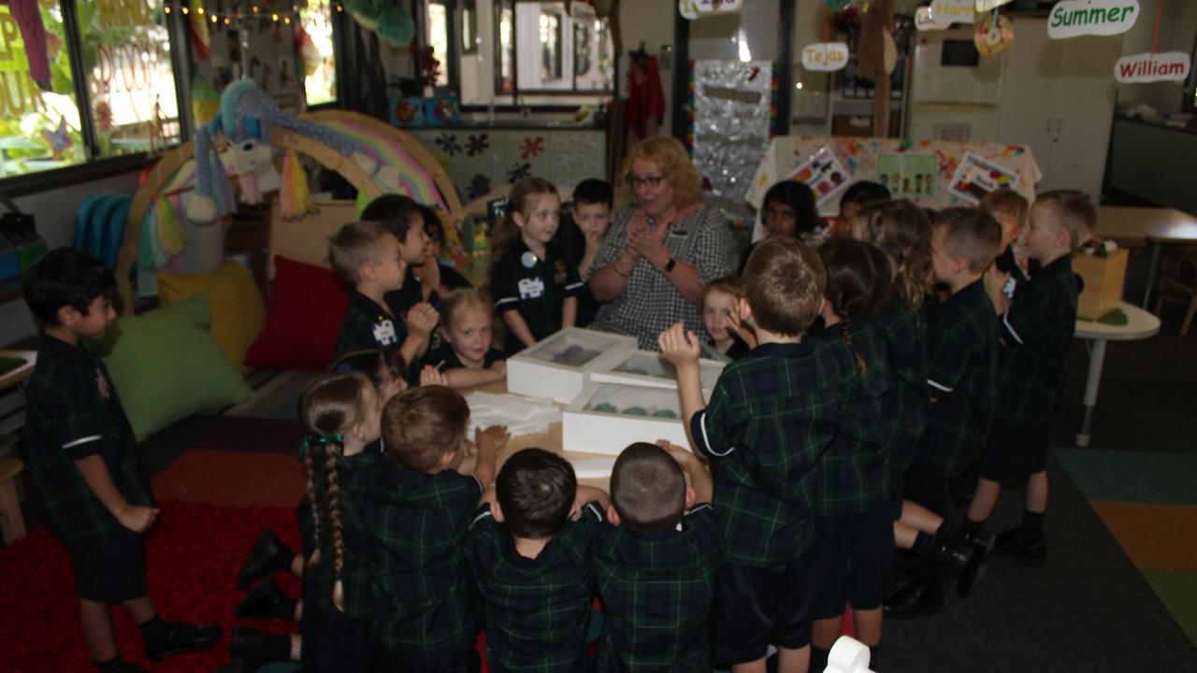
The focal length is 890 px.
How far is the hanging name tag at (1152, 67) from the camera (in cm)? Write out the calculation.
Opposite edges: (1113, 69), (1190, 66)
Real size: about 29.9 cm
Size in pixels = sqrt((1190 - 1113)^2 + (69 - 66)^2) = 77 px
Distance from the camera = focal length * real size / size in pixels = 890 * 29.9 / 77 = 345.6 cm
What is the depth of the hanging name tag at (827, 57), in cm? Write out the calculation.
Opposite edges: (800, 57), (849, 57)
Real size: about 24.5 cm
Size in pixels = 849 - 800 = 49 px
Distance from the camera = focal length * real size / size in pixels = 890 * 24.5 / 49 = 445.0 cm
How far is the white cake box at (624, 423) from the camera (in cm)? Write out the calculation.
Opposite edges: (561, 421), (682, 421)
Real size: about 30.7 cm
Size in pixels = 682 - 561 = 121 px
Distance from the camera = focal length * real size / size in pixels = 890 * 30.7 / 121 = 225.8 cm
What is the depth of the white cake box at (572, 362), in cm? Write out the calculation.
Opposite edges: (512, 393), (623, 336)
Real size: about 37.0 cm
Size in pixels = sqrt((623 - 512)^2 + (393 - 336)^2) = 125 px
Distance from the camera = focal length * real size / size in pixels = 890 * 37.0 / 125 = 263.4 cm
